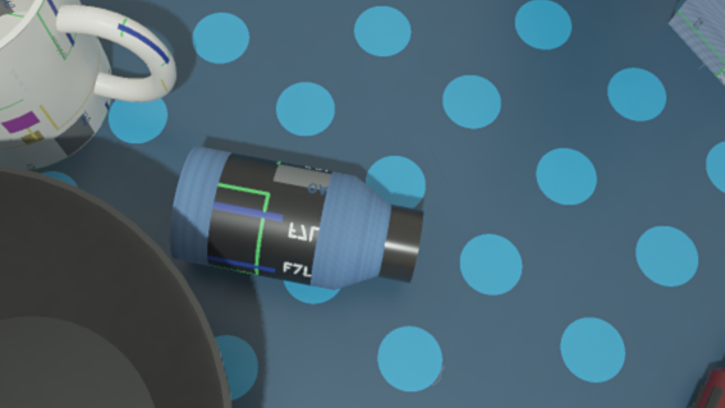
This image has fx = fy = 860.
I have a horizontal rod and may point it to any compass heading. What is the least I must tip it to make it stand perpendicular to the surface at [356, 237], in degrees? 56
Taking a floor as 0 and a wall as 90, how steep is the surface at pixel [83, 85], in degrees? 90
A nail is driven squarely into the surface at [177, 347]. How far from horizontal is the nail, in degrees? 27
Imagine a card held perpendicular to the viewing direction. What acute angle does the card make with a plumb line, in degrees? 72
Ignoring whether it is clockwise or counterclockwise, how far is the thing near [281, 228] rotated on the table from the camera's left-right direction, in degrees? 10
